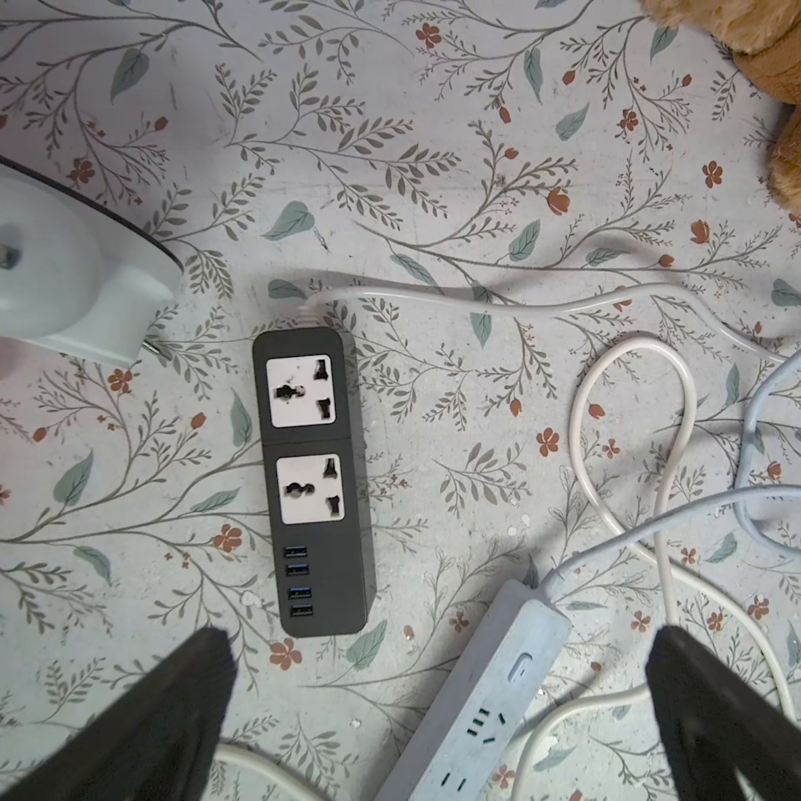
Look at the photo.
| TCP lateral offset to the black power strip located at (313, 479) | Left by 7 cm. |
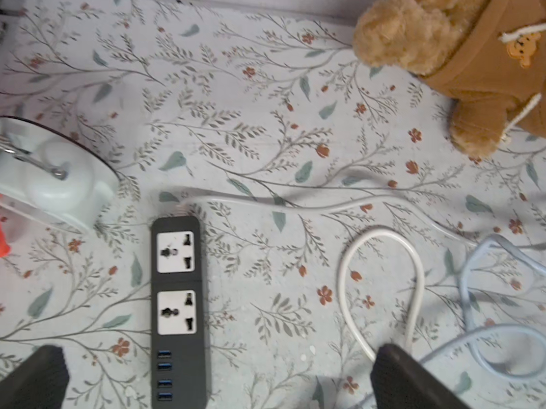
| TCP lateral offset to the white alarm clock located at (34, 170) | Left by 13 cm. |
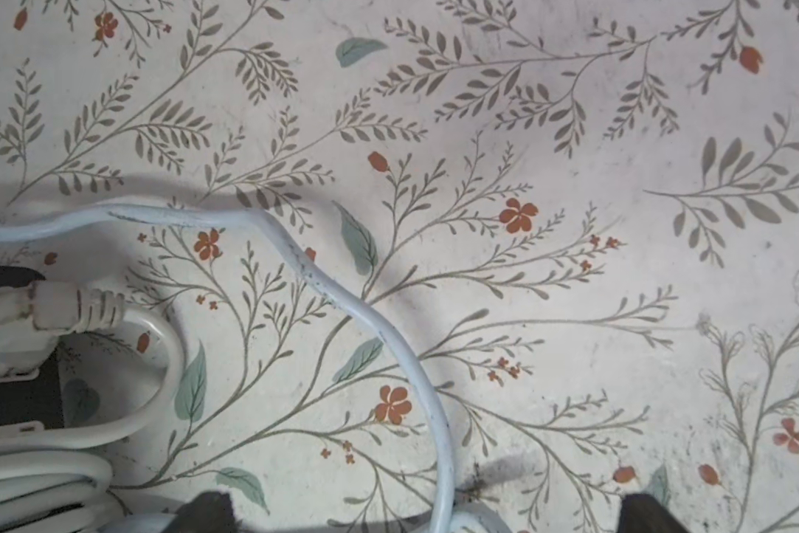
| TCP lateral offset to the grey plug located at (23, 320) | Left by 15 cm. |
